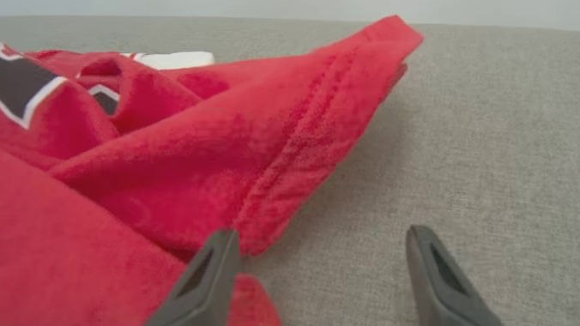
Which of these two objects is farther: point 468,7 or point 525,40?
point 468,7

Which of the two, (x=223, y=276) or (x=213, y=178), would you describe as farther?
(x=213, y=178)

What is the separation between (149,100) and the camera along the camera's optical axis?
17.0 cm

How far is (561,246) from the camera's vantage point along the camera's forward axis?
0.141 m

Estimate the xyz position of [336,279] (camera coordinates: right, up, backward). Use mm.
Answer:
(17, -42, -147)

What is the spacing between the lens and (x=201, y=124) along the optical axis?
0.143 m

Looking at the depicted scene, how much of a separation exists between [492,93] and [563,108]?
0.037 m

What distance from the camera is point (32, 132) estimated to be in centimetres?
16.1

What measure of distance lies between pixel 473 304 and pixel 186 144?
0.101m

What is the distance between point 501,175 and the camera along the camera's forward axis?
0.173 metres

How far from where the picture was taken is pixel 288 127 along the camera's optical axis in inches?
5.58

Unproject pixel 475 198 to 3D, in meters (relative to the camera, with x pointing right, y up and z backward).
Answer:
(0.076, -0.014, -0.165)

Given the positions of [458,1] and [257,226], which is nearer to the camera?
[257,226]

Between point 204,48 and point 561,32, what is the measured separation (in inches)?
10.16

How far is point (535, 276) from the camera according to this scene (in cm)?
13.3

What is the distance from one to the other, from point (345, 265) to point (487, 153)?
0.089 m

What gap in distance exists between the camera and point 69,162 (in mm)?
147

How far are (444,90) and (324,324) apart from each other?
158 millimetres

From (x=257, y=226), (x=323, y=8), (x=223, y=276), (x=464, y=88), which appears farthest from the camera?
(x=323, y=8)

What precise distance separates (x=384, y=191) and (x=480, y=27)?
0.212m

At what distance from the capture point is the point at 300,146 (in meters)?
0.141

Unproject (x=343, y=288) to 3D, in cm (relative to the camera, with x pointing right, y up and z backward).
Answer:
(1.9, -4.4, -14.3)

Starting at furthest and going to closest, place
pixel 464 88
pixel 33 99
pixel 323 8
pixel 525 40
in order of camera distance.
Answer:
pixel 323 8 → pixel 525 40 → pixel 464 88 → pixel 33 99
